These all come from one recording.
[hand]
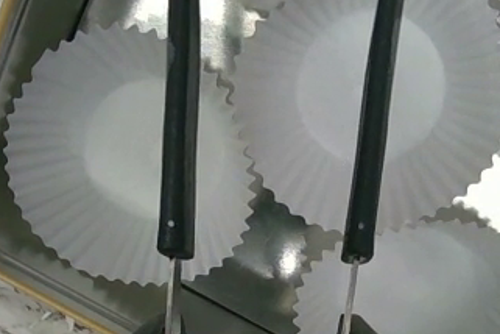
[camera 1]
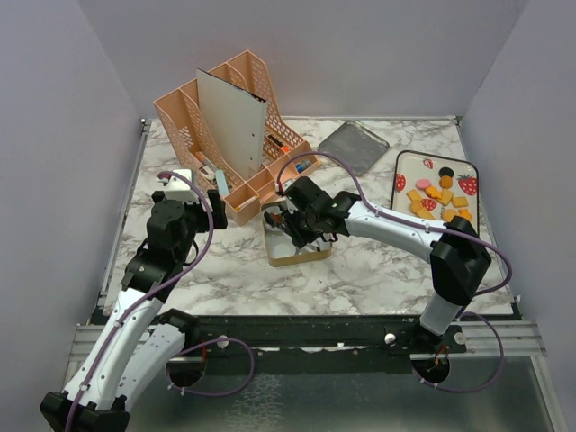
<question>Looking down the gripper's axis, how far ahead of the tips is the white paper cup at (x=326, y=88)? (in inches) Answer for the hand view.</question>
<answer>About 3.4 in</answer>
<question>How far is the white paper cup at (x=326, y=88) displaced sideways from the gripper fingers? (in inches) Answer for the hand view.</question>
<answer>Right by 0.8 in</answer>
